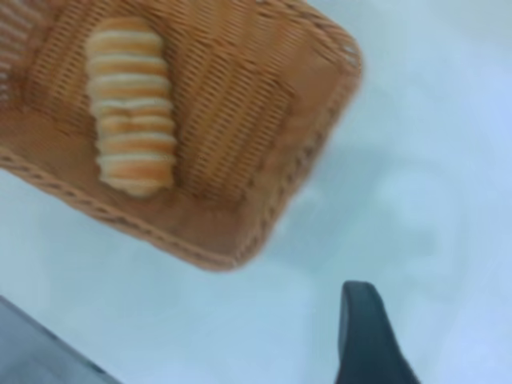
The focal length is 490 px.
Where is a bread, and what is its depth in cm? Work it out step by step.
Position in the image: (132, 103)
Edges: (122, 18), (138, 196)
Apparent span = √((138 - 122)² + (196 - 18)²) = 179 px
Actual span ≈ 14.5 cm
Depth = focal length × actual span / apparent span = 490 × 14.5 / 179 = 39.7 cm
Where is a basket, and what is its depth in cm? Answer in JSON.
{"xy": [264, 199], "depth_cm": 37.1}
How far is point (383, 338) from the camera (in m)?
0.097
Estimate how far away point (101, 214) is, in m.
0.362
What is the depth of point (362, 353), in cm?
9.1
